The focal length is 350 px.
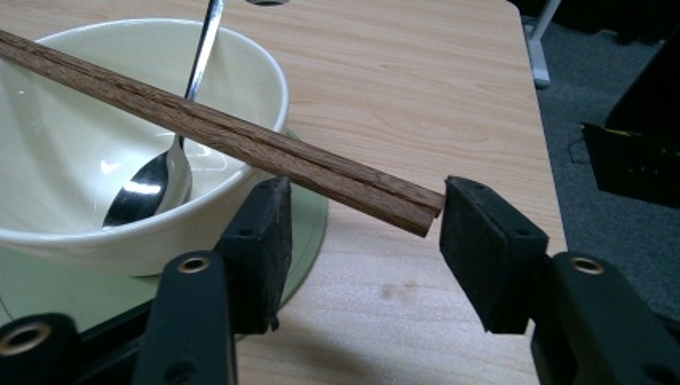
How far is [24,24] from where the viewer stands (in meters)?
0.283

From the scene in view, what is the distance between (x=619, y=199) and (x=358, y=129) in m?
1.177

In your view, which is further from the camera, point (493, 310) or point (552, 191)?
point (552, 191)

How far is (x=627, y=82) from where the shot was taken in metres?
1.442

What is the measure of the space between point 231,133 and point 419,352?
116 millimetres

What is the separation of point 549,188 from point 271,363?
0.595 feet

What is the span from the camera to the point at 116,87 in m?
0.119

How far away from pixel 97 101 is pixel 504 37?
322 mm

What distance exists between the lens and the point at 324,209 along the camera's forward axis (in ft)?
0.601

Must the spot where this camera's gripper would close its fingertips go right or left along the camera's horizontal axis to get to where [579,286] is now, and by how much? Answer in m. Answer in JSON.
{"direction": "right", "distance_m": 0.034}

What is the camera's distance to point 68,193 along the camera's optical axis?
0.518ft

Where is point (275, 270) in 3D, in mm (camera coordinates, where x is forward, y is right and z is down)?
(80, -15, 18)

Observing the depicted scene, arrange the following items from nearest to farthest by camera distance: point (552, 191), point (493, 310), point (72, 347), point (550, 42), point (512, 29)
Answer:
point (72, 347) → point (493, 310) → point (552, 191) → point (512, 29) → point (550, 42)

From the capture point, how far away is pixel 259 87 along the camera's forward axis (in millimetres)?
160

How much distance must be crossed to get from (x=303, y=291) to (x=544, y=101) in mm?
1467

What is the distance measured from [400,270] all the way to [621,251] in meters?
1.080

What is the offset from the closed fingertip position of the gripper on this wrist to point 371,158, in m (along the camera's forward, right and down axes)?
(0.101, 0.011, -0.027)

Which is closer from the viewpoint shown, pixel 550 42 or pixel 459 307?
pixel 459 307

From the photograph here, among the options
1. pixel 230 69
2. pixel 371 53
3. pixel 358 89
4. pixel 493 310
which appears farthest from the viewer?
pixel 371 53

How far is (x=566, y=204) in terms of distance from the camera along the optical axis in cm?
102.8

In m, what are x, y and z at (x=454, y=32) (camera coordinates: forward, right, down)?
(0.317, 0.105, -0.145)

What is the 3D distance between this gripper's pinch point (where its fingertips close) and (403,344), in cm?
7.1

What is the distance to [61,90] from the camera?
0.508ft

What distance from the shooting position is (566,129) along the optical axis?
1.237 meters

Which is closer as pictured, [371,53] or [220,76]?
[220,76]

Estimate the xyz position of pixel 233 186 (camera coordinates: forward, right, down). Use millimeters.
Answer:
(92, -28, -1)

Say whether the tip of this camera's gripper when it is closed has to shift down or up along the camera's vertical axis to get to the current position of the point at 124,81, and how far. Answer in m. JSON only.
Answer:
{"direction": "up", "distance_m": 0.045}
